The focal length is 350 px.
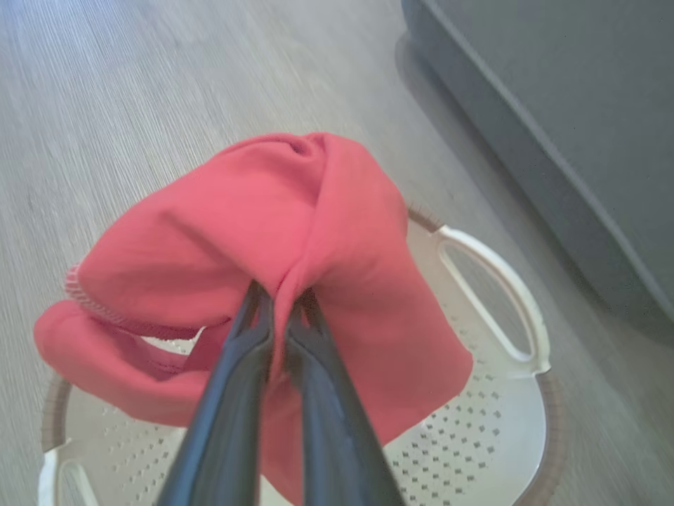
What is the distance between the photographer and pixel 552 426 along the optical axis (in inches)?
9.13

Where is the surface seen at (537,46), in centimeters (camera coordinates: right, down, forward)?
(17.5, -18.2, 31.5)

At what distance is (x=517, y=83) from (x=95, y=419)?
17.69 inches

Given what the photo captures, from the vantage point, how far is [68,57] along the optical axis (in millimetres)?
425

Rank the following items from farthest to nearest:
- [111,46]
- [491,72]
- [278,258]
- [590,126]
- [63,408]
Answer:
[111,46] → [491,72] → [590,126] → [63,408] → [278,258]

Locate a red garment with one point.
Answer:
(293,232)

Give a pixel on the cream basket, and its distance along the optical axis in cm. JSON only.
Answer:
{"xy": [476, 450], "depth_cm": 27.2}

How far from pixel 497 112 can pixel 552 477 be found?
13.03 inches

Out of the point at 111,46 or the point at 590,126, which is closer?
the point at 590,126

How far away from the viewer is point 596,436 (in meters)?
0.402

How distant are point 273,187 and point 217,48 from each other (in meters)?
0.496

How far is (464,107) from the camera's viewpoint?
0.433 metres

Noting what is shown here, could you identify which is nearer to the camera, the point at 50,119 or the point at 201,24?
the point at 50,119

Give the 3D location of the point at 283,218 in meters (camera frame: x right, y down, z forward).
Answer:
(-0.015, -0.010, 0.098)

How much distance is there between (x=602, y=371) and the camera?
1.406ft

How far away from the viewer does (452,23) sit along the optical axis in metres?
0.377

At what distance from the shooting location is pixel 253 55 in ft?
1.593

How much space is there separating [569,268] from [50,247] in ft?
2.038

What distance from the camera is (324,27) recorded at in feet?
1.741
